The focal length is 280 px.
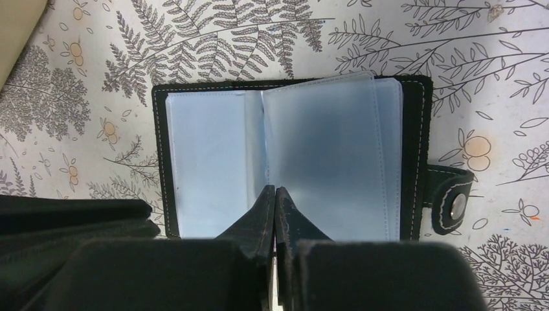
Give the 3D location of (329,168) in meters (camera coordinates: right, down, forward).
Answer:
(0.026, 0.005, 0.140)

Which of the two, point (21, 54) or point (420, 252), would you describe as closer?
point (420, 252)

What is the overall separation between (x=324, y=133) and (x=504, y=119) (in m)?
0.077

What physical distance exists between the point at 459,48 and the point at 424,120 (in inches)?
1.29

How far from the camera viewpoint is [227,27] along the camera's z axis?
0.154m

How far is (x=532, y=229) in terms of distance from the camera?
12.5cm

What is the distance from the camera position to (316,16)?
0.449 feet

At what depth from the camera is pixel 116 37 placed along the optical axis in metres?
0.182

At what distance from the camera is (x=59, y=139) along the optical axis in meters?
0.224

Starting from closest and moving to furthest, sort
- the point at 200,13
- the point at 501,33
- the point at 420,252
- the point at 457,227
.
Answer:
the point at 420,252 → the point at 501,33 → the point at 457,227 → the point at 200,13

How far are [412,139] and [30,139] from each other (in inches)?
11.59

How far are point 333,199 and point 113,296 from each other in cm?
12.2

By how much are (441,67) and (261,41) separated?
8.8 centimetres

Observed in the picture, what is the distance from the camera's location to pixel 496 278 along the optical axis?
0.440 feet

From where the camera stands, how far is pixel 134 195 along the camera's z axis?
208 mm

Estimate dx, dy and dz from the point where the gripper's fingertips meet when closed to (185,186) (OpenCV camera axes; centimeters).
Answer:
(-5.7, -0.1, 2.8)

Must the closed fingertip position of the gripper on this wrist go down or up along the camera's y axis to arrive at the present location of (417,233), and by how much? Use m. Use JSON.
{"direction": "down", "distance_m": 0.019}

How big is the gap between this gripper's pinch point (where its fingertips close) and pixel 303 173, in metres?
0.018

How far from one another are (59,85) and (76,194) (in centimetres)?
8.9

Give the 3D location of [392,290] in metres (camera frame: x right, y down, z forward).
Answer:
(0.012, 0.014, 0.030)

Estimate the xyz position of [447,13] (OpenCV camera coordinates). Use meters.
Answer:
(0.073, -0.062, 0.119)

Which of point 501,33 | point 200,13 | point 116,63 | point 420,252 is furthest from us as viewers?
point 116,63

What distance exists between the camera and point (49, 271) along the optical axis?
130 millimetres

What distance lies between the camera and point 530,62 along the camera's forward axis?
0.369 ft

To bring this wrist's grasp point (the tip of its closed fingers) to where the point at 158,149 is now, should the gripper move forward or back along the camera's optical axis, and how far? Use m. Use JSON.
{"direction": "forward", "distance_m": 0.037}

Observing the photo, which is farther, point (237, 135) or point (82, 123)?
point (82, 123)

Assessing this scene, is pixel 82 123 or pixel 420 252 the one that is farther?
pixel 82 123
